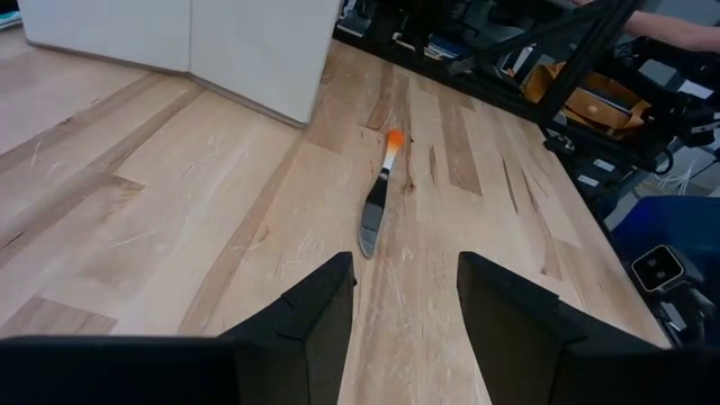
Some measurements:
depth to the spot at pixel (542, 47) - 744 mm
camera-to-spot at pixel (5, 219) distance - 219 mm
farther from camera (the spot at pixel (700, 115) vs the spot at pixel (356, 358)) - The spot at pixel (700, 115)
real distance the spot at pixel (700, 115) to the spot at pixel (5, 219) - 1012 mm
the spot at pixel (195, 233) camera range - 259 mm
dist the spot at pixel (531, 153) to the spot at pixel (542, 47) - 287 mm
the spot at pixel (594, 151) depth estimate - 792 mm
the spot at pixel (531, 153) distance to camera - 609 mm
